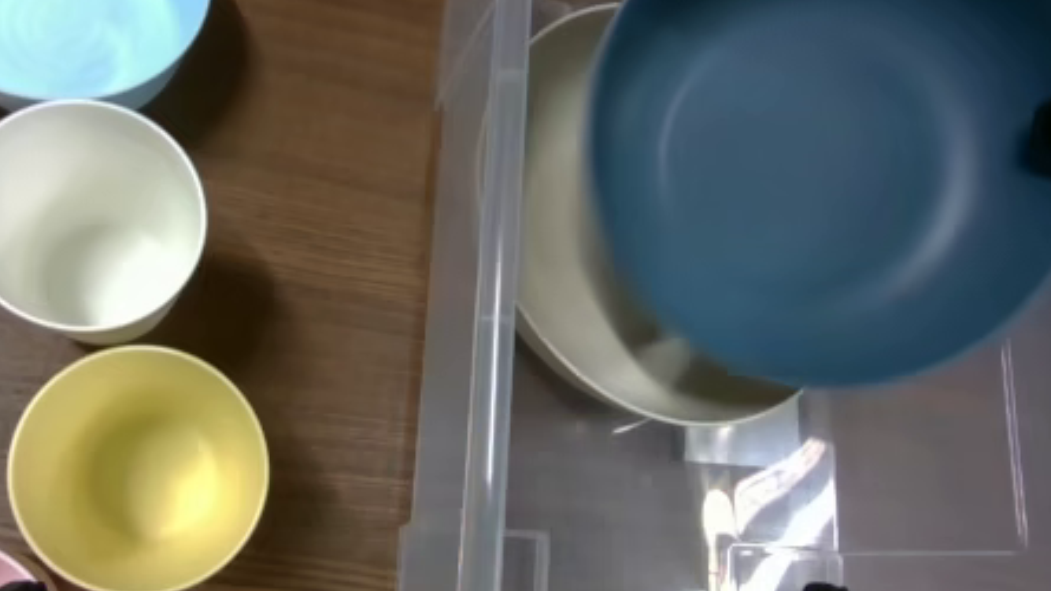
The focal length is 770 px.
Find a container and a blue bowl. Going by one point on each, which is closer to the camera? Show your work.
Container: pixel (617, 540), depth ~ 36.7 cm
Blue bowl: pixel (837, 60), depth ~ 32.2 cm
Comparison: 32.2 < 36.7
Closer: blue bowl
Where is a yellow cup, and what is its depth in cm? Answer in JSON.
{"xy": [138, 450], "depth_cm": 30.8}
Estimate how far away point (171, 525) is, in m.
0.31
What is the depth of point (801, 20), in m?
0.32
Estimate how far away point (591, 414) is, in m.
0.38
